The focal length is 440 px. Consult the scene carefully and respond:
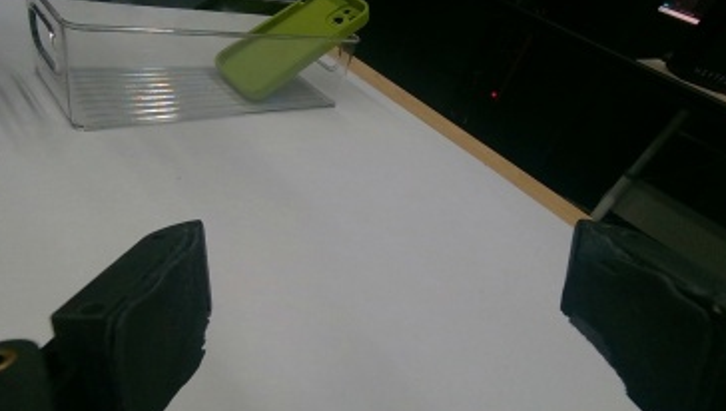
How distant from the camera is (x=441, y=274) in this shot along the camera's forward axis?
30.1 cm

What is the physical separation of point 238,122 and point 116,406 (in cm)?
33.6

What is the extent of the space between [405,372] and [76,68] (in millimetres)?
277

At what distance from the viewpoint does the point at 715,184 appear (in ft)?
4.873

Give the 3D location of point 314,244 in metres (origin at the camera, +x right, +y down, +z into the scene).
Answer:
(-0.032, 0.025, 0.282)

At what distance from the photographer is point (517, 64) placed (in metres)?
1.870

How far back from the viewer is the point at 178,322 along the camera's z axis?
0.075 metres

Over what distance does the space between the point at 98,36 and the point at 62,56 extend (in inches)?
1.01

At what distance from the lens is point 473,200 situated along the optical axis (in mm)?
399

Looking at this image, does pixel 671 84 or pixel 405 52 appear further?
pixel 405 52

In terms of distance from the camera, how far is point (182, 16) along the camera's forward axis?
15.84 inches

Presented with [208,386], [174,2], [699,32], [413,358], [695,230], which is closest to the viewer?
[208,386]

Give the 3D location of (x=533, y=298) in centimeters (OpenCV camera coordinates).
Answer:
(12.2, 6.7, 31.3)

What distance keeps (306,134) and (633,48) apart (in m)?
1.339

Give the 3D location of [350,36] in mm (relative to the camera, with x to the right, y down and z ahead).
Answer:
(-13, -166, 428)

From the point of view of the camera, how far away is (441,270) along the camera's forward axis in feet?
0.999

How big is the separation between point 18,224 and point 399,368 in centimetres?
21.3

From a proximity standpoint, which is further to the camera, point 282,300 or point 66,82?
point 66,82

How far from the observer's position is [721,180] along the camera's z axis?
147.3 centimetres

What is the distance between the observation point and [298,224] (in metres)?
0.292

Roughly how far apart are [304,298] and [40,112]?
22.9 cm

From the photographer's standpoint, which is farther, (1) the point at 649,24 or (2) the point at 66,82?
(1) the point at 649,24

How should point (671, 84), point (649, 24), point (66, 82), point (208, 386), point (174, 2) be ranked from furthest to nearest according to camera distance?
point (649, 24), point (671, 84), point (174, 2), point (66, 82), point (208, 386)
